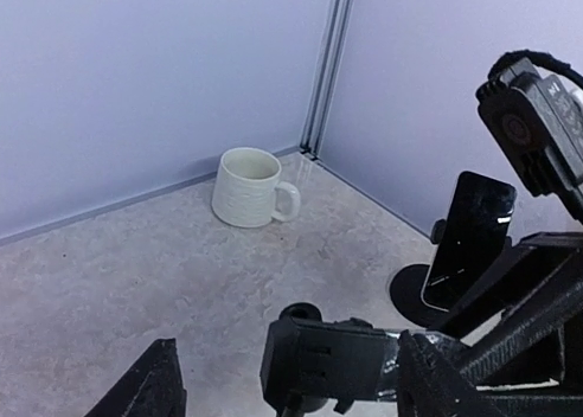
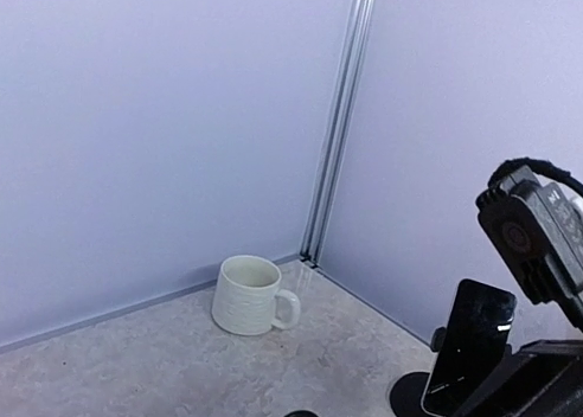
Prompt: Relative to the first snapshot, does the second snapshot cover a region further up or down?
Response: up

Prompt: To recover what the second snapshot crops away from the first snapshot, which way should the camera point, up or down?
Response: down

